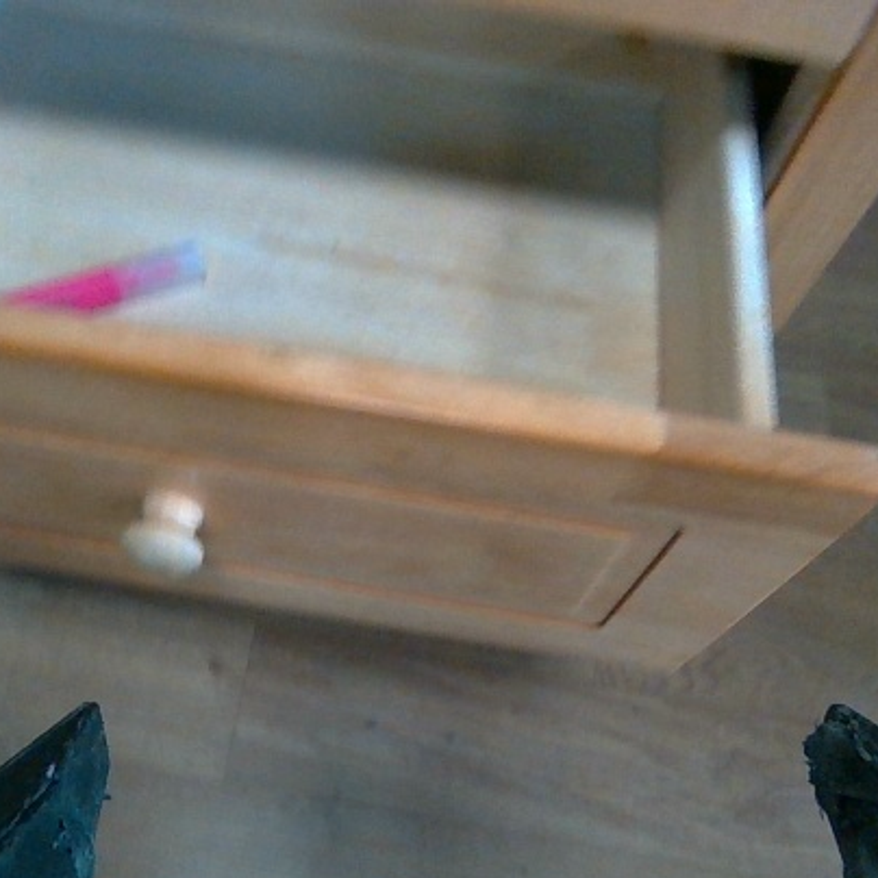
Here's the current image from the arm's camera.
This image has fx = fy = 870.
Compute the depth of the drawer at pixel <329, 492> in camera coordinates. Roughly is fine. about 10 inches
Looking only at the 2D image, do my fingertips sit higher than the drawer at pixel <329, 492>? no
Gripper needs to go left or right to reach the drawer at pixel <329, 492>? left
